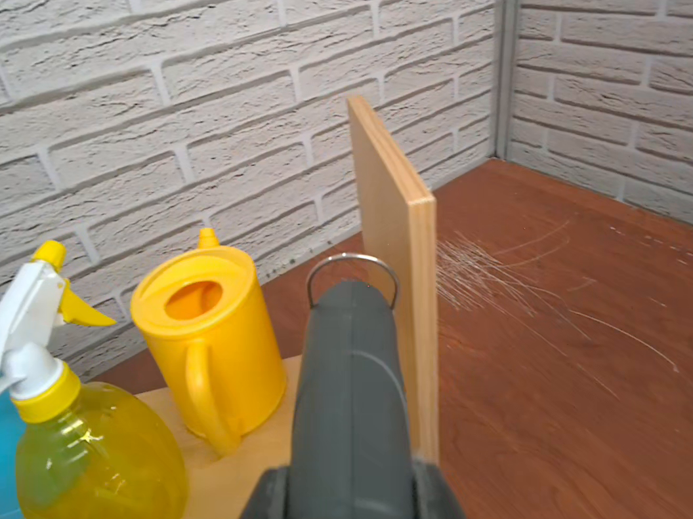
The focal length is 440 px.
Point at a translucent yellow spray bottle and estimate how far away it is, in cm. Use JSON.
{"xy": [102, 474], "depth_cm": 26.2}
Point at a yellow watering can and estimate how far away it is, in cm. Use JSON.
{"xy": [193, 293], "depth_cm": 33.8}
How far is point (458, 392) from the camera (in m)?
0.454
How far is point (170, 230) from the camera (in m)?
0.565
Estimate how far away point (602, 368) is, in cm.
45.5
